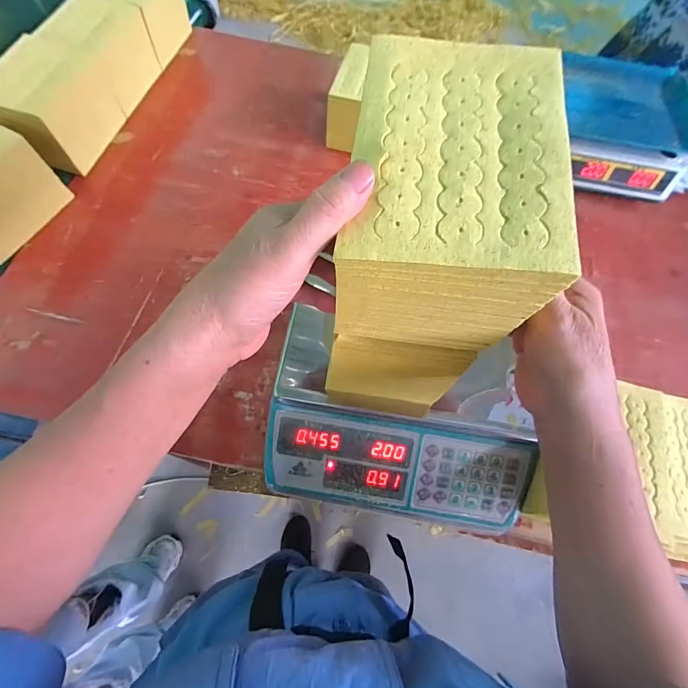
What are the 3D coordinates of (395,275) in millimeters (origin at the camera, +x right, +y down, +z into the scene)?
(27, -36, 188)

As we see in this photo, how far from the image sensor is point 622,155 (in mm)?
609

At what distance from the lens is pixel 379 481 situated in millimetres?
407

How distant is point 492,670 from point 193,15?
1.826 metres

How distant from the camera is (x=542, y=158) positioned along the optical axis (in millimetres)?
191

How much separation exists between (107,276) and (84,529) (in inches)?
18.46

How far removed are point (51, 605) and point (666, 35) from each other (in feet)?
4.300

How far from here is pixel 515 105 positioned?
0.678ft

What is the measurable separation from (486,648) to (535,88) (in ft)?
4.256

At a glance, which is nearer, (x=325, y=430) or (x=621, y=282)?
(x=325, y=430)

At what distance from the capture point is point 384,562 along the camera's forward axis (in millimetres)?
1161

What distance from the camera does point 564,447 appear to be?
0.787ft

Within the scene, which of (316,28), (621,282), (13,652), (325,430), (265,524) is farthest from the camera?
(316,28)

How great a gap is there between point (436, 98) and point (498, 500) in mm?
390

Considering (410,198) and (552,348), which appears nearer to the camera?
(410,198)

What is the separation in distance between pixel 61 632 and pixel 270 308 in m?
0.871

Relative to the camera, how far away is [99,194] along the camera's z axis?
24.29 inches

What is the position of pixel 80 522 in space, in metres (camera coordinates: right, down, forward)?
(-0.144, 0.097, 0.196)

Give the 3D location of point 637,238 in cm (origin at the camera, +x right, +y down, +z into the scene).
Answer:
(53.3, -19.2, 65.3)

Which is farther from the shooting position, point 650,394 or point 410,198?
point 650,394

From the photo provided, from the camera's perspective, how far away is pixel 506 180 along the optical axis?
18.9 centimetres

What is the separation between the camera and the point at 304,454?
1.339 feet

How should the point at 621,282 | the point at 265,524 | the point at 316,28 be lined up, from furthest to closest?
the point at 316,28
the point at 265,524
the point at 621,282
